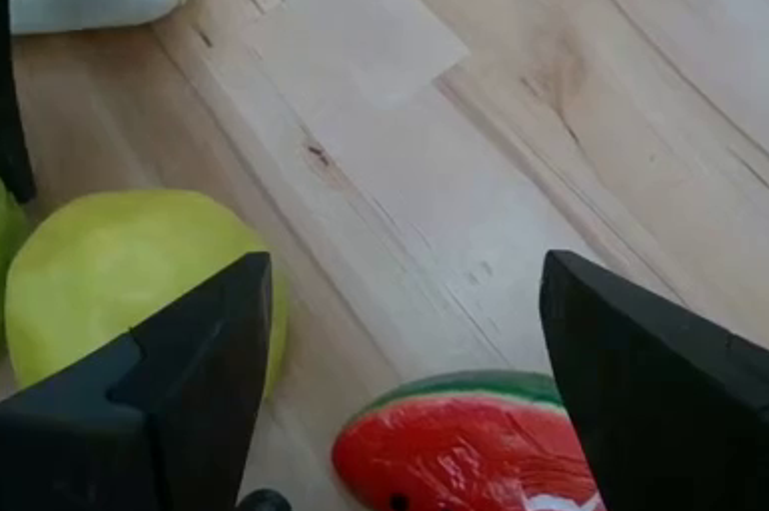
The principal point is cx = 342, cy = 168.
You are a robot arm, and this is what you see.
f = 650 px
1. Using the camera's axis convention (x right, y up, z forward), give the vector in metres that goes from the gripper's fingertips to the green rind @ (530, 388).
(0.036, -0.039, 0.061)
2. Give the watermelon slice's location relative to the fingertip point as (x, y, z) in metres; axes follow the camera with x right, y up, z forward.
(0.018, -0.058, 0.063)
